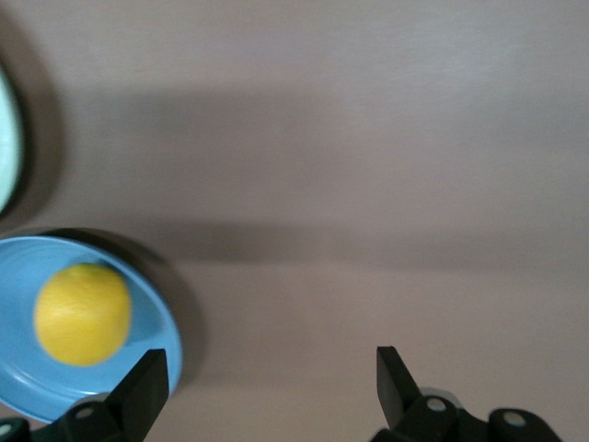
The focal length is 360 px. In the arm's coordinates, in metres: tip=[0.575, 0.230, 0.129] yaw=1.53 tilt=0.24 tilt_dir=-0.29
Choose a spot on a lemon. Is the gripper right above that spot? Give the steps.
Lemon: at (83, 308)
Spot straight below the gripper: (291, 241)
Gap right in the image ≈ -0.152 m
Gap up in the image ≈ -0.035 m
Image right, in the arm's axes = (cos(yaw), sin(yaw)) = (cos(1.53), sin(1.53)) = (0.041, 0.999)
Image up, in the arm's axes = (-sin(yaw), cos(yaw)) = (-0.999, 0.041)
Move = gap right × image right + gap up × image up = -0.152 × (0.041, 0.999) + (-0.035) × (-0.999, 0.041) = (0.029, -0.153) m
Goal = tip + move = (0.575, 0.230) + (0.029, -0.153) = (0.604, 0.077) m
Distance to move = √(0.029² + (-0.153)²) = 0.156 m
Lined up (within 0.02 m)? 0.156 ≥ 0.02, so no
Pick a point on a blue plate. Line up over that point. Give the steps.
Blue plate: at (40, 386)
Spot straight below the gripper: (291, 241)
Gap right in the image ≈ -0.248 m
Gap up in the image ≈ -0.154 m
Image right, in the arm's axes = (cos(yaw), sin(yaw)) = (cos(1.53), sin(1.53)) = (0.041, 0.999)
Image up, in the arm's axes = (-sin(yaw), cos(yaw)) = (-0.999, 0.041)
Move = gap right × image right + gap up × image up = -0.248 × (0.041, 0.999) + (-0.154) × (-0.999, 0.041) = (0.144, -0.254) m
Goal = tip + move = (0.575, 0.230) + (0.144, -0.254) = (0.719, -0.024) m
Distance to move = √(0.144² + (-0.254)²) = 0.292 m
Lined up before the move (within 0.02 m)? 0.292 ≥ 0.02, so no
